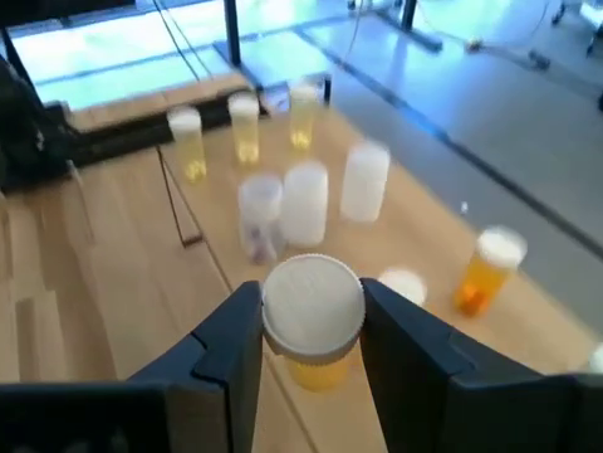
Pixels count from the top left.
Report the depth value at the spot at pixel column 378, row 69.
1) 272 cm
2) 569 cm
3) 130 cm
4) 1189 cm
1) 272 cm
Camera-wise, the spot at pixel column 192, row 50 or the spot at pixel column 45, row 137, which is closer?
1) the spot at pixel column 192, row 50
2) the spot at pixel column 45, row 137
2) the spot at pixel column 45, row 137
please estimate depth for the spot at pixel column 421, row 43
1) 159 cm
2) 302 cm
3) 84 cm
2) 302 cm
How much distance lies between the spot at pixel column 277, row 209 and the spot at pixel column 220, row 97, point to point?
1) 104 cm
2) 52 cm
2) 52 cm
